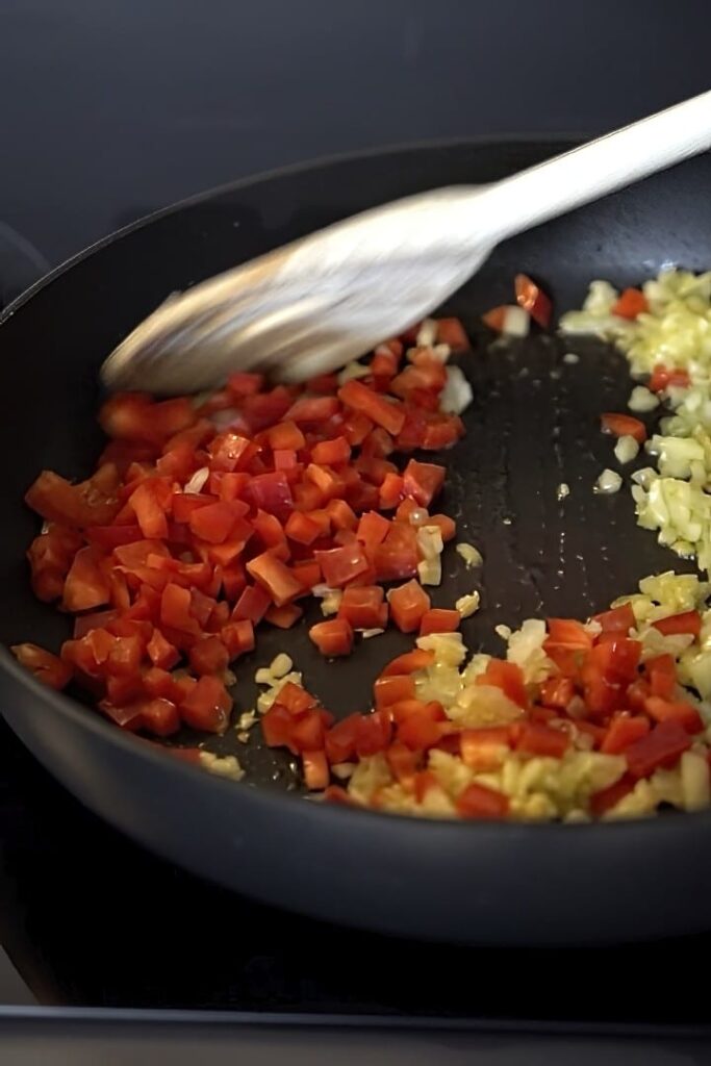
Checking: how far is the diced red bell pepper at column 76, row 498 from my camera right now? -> Its depth is about 0.539 m.
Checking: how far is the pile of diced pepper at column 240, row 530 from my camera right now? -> Its depth is about 0.530 m.
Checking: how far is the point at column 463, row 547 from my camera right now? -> Its depth is about 0.537 m.
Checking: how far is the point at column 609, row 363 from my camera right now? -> Its depth is about 0.592 m.
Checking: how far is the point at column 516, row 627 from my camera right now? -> Its depth is about 0.515 m.
